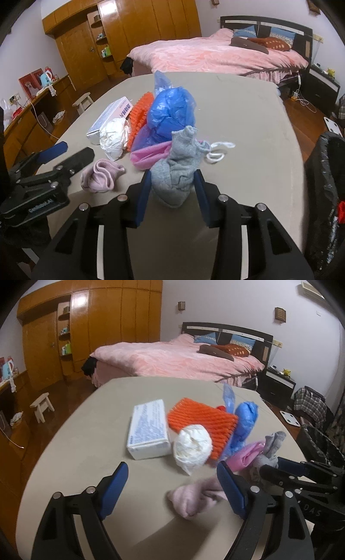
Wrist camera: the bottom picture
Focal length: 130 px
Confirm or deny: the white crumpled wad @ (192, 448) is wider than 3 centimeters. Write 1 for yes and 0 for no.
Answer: 1
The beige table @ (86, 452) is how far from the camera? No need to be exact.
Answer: 18 centimeters
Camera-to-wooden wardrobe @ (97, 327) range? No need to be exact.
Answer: 183 centimeters
